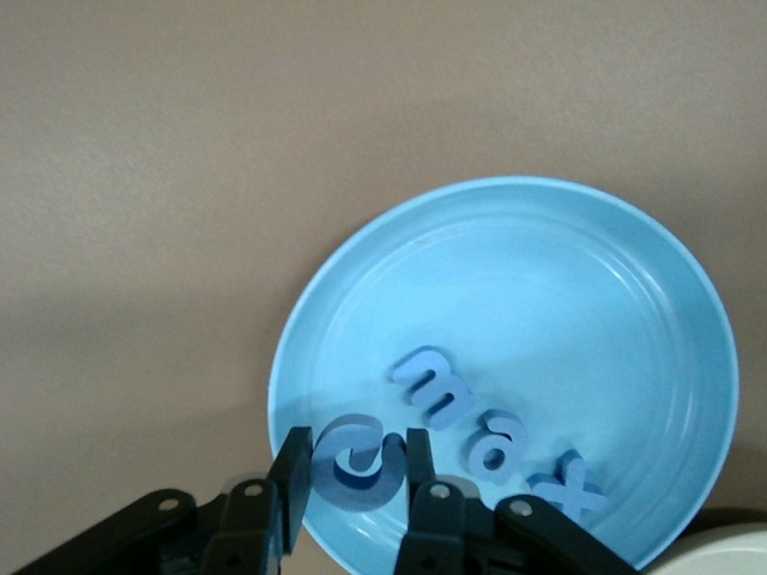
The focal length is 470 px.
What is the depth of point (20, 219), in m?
0.199
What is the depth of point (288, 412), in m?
0.195
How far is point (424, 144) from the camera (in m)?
0.197
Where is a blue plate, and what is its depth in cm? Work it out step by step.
Location: (577, 316)
Opposite edges: (311, 281), (735, 416)
Size in pixels = sqrt((735 - 311)^2 + (416 - 281)^2) = 445 px
Actual size ≈ 18.4 cm
Distance = focal length * actual size / size in pixels = 470 * 18.4 / 445 = 19.4 cm
